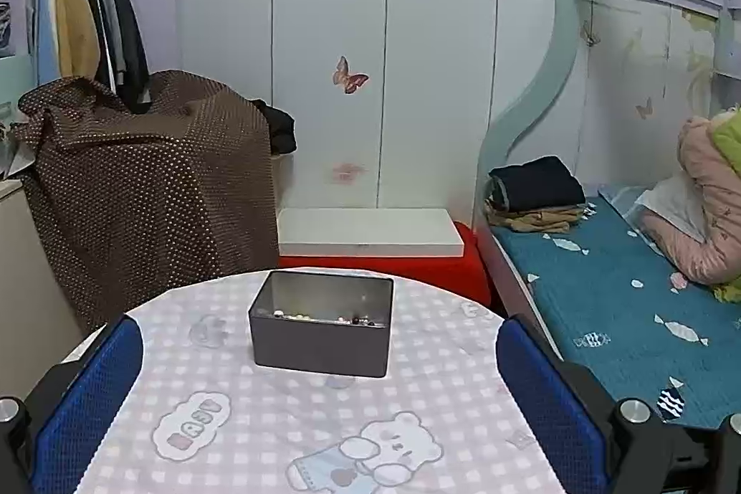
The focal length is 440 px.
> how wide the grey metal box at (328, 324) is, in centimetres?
14.1 centimetres
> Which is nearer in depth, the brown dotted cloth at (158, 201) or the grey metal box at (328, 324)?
the grey metal box
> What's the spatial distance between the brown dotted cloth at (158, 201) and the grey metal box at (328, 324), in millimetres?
582 millimetres
